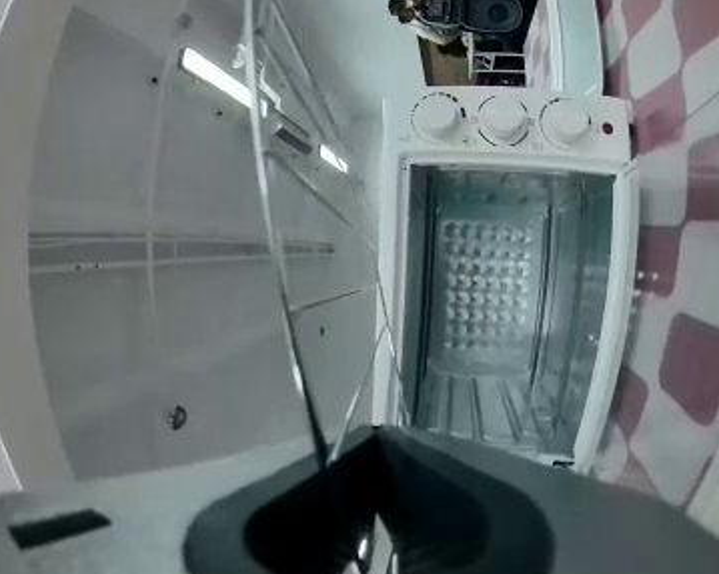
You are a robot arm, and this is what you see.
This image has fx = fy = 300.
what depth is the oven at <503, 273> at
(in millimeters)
It's roughly 480 mm from the lens.
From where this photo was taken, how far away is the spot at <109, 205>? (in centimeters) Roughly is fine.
205 cm, roughly.
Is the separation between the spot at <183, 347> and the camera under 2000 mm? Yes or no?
No.
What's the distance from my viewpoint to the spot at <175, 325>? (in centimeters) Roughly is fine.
It's roughly 289 cm from the lens.
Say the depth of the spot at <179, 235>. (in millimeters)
2778 mm or so.
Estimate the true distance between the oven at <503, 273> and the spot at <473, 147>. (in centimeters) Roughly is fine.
approx 28 cm
